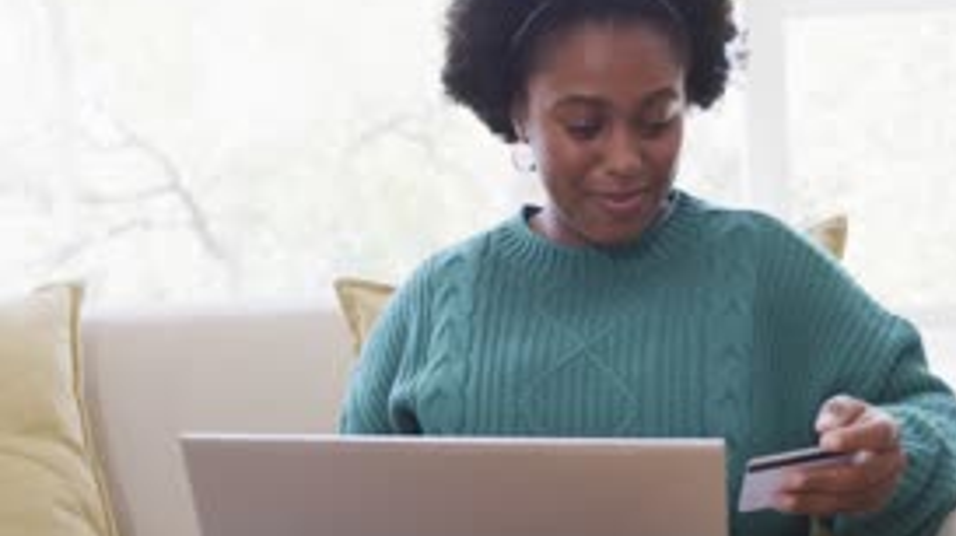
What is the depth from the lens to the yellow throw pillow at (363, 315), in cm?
166.6
